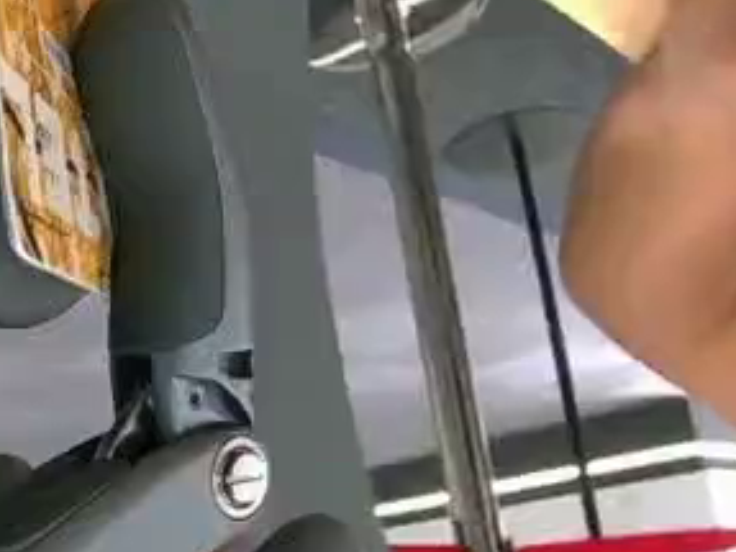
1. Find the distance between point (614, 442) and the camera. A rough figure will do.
about 5.8 metres
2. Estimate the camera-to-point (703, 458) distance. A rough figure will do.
about 5.6 metres
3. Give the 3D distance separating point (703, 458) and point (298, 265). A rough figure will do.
about 4.6 metres
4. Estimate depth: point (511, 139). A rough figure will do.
about 2.4 metres
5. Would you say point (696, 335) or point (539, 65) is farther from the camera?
point (539, 65)
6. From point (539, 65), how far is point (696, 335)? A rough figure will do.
about 1.6 metres
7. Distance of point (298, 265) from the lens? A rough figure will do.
about 1.4 metres
